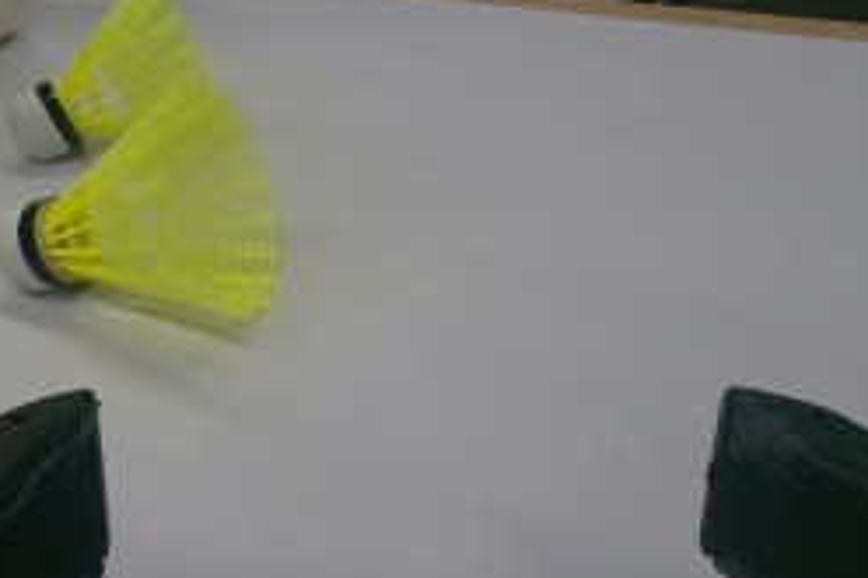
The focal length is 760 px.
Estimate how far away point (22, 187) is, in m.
0.29
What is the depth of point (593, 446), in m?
0.18
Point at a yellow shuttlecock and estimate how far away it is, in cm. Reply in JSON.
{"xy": [134, 57], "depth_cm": 28.2}
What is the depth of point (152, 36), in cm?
27.8
